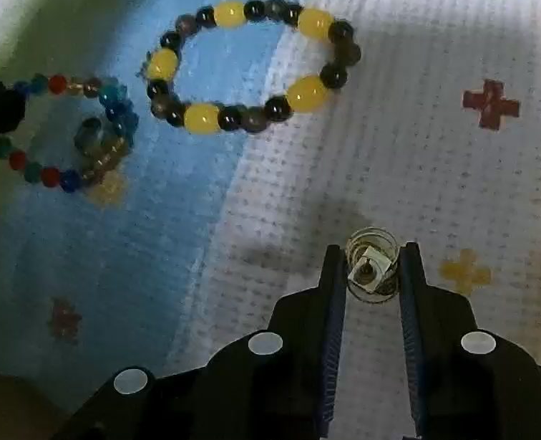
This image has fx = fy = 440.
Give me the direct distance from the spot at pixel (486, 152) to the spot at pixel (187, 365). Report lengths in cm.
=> 12.4 centimetres
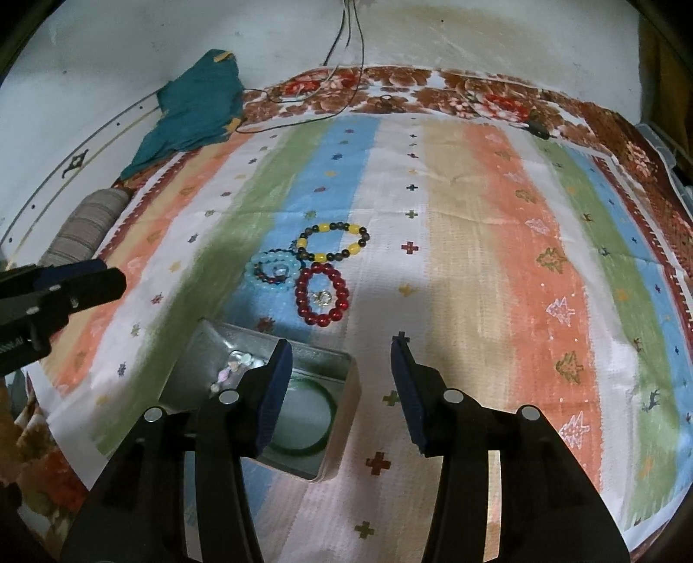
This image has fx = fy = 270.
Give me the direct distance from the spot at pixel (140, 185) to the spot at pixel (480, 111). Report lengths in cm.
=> 100.0 centimetres
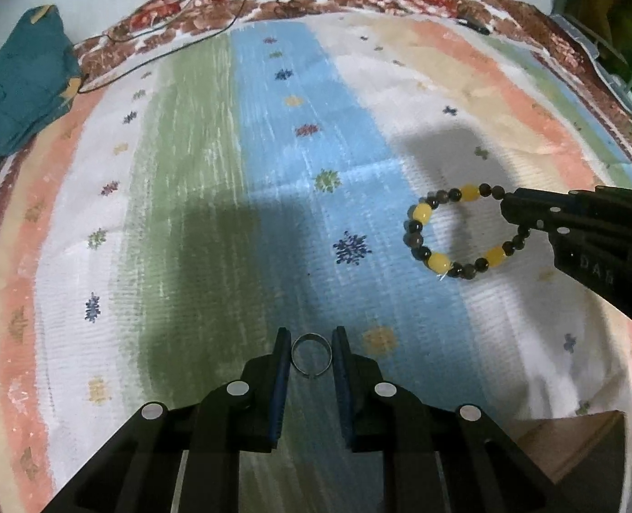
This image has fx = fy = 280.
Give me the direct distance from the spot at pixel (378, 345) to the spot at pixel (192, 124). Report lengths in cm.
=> 25.2 centimetres
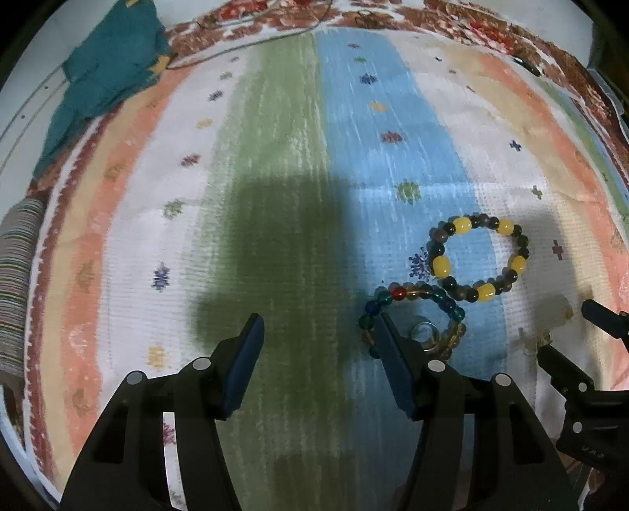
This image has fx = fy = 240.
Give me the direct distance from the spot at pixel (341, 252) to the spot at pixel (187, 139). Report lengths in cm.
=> 20.4 centimetres
